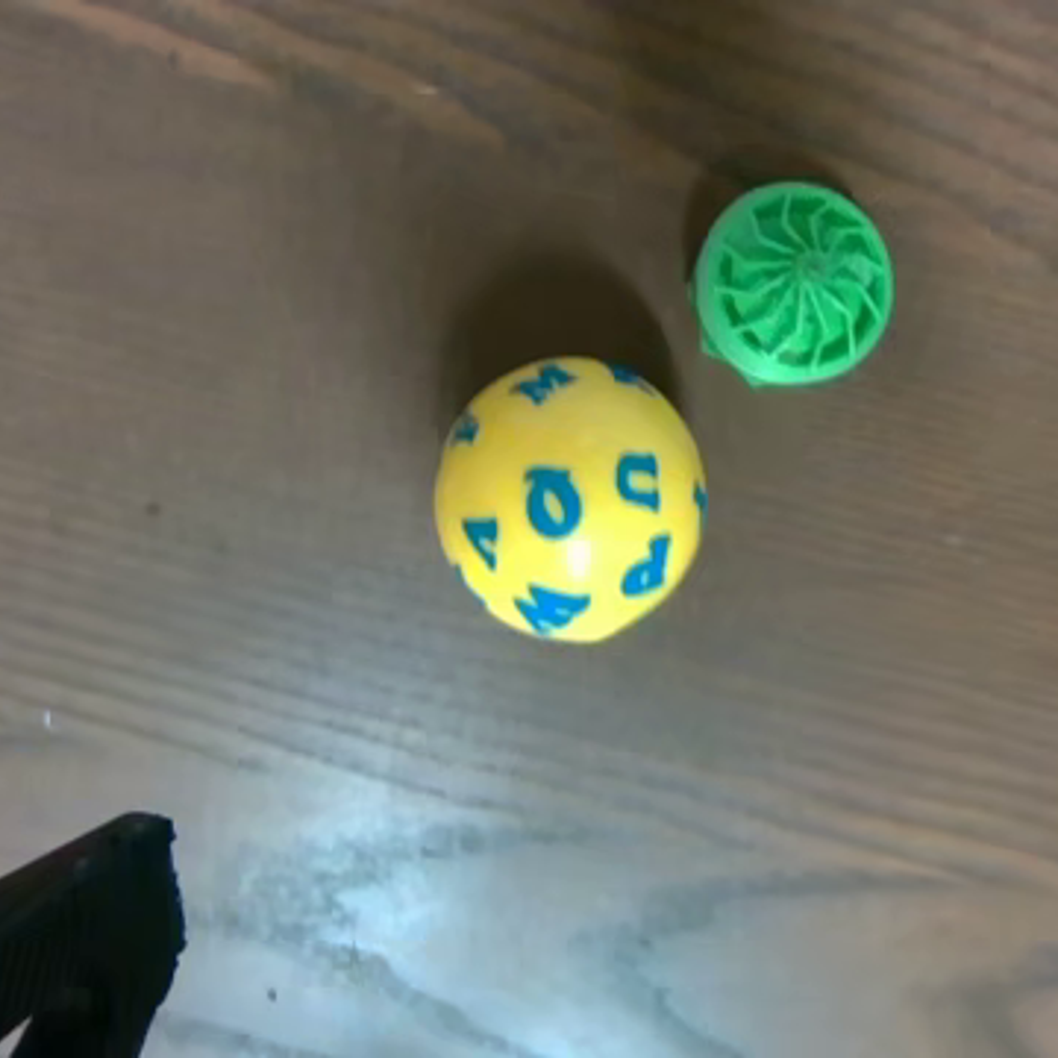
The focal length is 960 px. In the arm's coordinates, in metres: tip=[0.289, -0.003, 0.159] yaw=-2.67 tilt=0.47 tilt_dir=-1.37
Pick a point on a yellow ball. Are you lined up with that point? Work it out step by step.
Yellow ball: pixel (571, 474)
Spot straight below the gripper: (535, 652)
Gap right in the image ≈ 0.004 m
Gap up in the image ≈ 0.046 m
Image right, in the arm's axes = (cos(yaw), sin(yaw)) = (cos(-2.67), sin(-2.67)) = (-0.891, -0.454)
Image up, in the arm's axes = (-sin(yaw), cos(yaw)) = (0.454, -0.891)
Move = gap right * image right + gap up * image up = 0.004 * (-0.891, -0.454) + 0.046 * (0.454, -0.891) = (0.017, -0.043) m
New position = tip + move = (0.289, -0.003) + (0.017, -0.043) = (0.306, -0.046) m
Length of the move = sqrt(0.017^2 + (-0.043)^2) = 0.046 m
Lined up (within 0.02 m)? 0.046 >= 0.02, so no
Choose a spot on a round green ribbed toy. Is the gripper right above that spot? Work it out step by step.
Round green ribbed toy: pixel (794, 274)
Spot straight below the gripper: (535, 652)
Gap right in the image ≈ 0.062 m
Gap up in the image ≈ 0.098 m
Image right, in the arm's axes = (cos(yaw), sin(yaw)) = (cos(-2.67), sin(-2.67)) = (-0.891, -0.454)
Image up, in the arm's axes = (-sin(yaw), cos(yaw)) = (0.454, -0.891)
Move = gap right * image right + gap up * image up = 0.062 * (-0.891, -0.454) + 0.098 * (0.454, -0.891) = (-0.011, -0.115) m
New position = tip + move = (0.289, -0.003) + (-0.011, -0.115) = (0.278, -0.118) m
Length of the move = sqrt((-0.011)^2 + (-0.115)^2) = 0.116 m
Lined up (within 0.02 m)? 0.116 >= 0.02, so no
